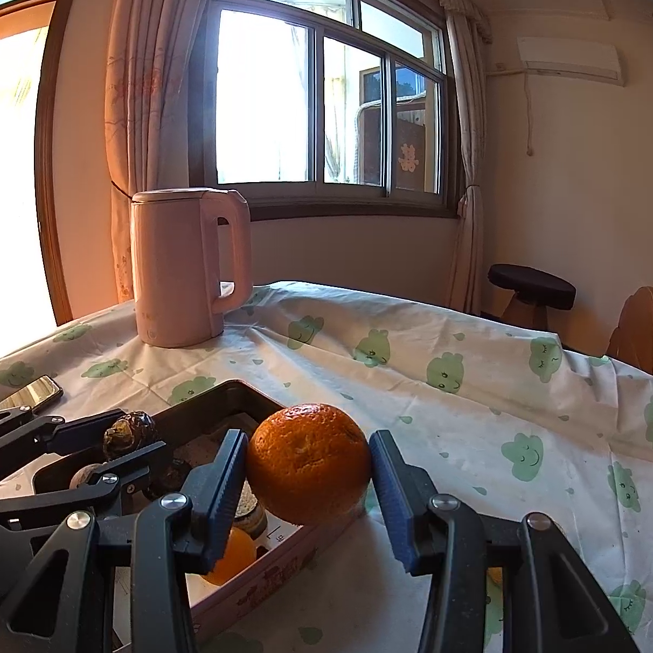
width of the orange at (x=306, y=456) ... 4.2 cm.
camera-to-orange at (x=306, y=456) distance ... 10.2 cm.
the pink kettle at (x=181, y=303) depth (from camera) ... 42.1 cm.
